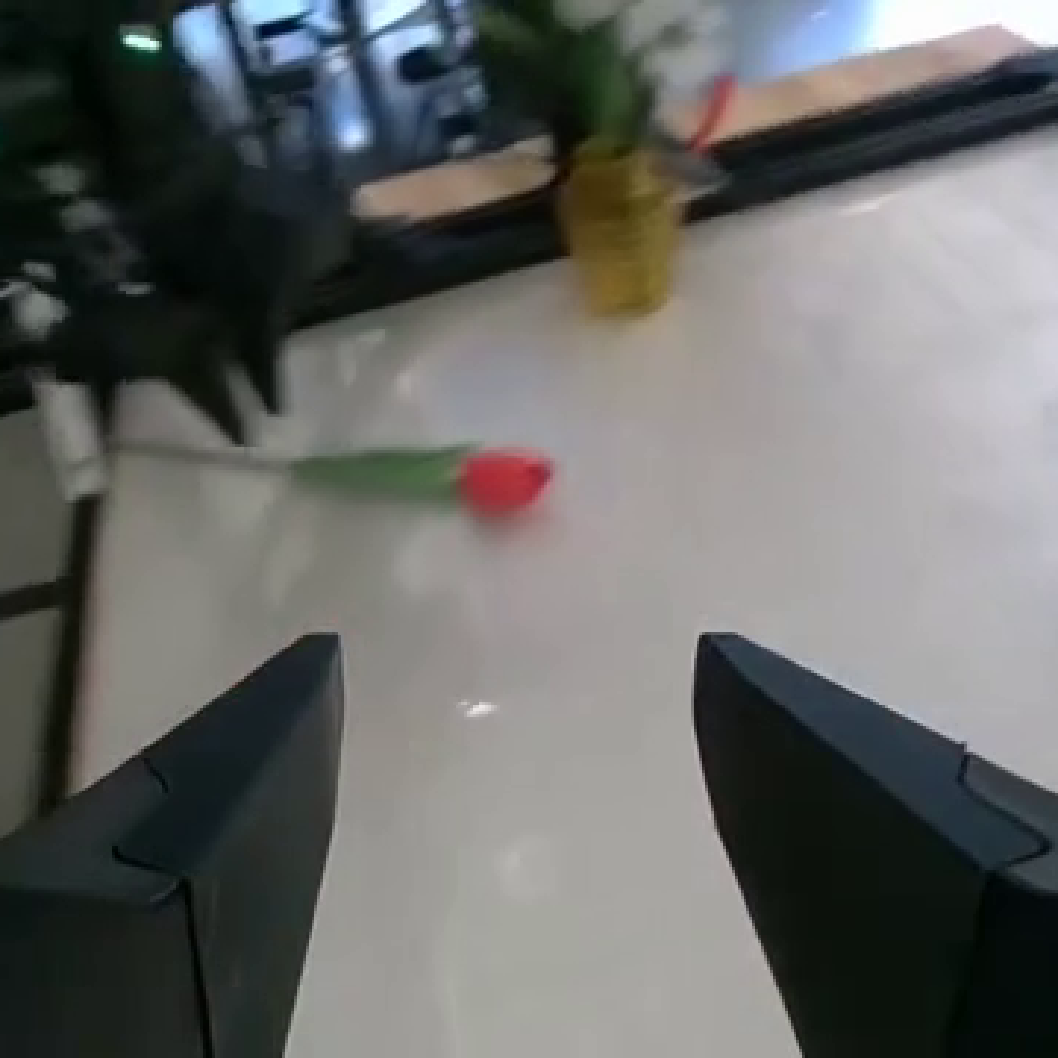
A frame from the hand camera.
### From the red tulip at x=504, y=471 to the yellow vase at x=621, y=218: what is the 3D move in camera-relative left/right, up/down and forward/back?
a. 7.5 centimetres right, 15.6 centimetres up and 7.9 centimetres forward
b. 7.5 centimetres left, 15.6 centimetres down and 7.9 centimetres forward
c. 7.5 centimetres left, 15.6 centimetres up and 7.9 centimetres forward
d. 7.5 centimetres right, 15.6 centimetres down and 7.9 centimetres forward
a

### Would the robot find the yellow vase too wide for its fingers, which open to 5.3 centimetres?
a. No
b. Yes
b

